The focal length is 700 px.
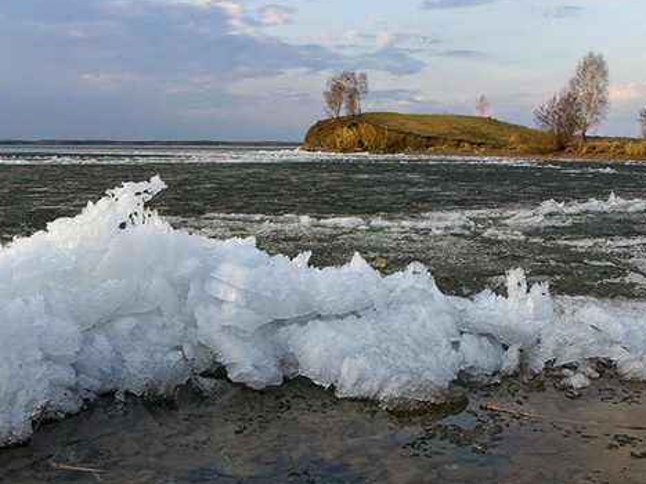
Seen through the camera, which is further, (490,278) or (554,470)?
(490,278)

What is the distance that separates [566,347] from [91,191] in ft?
51.1

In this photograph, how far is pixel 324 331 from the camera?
435 centimetres

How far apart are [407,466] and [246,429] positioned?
0.85 metres

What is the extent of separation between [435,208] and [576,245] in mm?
5743

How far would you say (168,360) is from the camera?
13.1 feet

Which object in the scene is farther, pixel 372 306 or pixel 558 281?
pixel 558 281

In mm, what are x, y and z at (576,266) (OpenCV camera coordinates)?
(2795, 273, 7843)

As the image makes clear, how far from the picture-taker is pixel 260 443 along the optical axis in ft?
10.9

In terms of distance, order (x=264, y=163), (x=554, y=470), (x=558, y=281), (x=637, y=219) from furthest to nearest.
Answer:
1. (x=264, y=163)
2. (x=637, y=219)
3. (x=558, y=281)
4. (x=554, y=470)

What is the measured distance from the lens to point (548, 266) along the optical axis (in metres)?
7.79

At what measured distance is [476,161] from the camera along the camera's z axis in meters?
48.6

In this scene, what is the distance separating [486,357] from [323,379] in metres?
1.08

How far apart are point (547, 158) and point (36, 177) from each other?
42.8 meters

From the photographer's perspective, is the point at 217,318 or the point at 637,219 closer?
the point at 217,318

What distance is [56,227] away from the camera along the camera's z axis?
15.2 feet

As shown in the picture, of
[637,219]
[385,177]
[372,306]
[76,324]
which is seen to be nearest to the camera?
[76,324]

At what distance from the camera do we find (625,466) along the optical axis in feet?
10.3

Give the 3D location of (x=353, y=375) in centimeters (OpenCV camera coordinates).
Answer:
(17, 77, 400)

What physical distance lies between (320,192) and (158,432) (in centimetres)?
1522

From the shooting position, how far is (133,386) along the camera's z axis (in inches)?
152

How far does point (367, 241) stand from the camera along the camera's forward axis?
31.7ft

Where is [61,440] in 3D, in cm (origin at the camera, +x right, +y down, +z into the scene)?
(-124, 94, 326)
